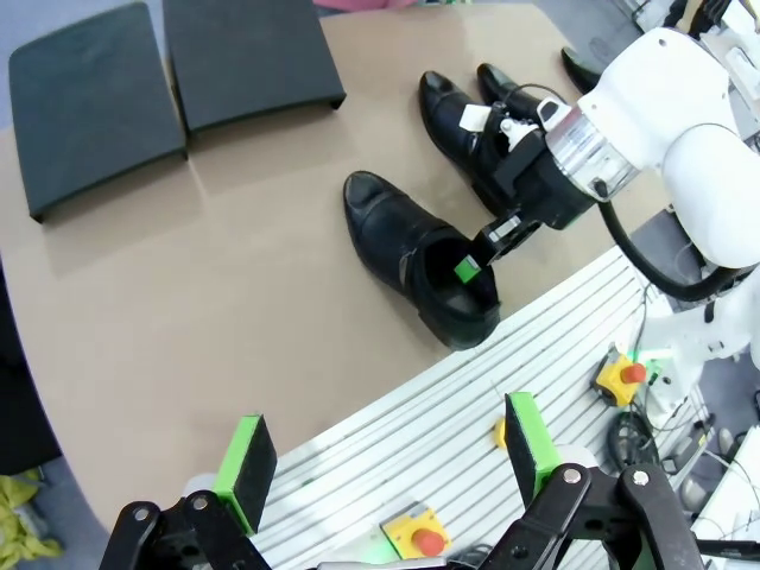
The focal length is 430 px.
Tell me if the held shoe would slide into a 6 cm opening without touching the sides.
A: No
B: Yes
A
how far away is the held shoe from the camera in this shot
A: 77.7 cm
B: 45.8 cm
B
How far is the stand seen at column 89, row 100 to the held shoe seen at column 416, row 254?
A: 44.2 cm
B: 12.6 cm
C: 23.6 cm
A
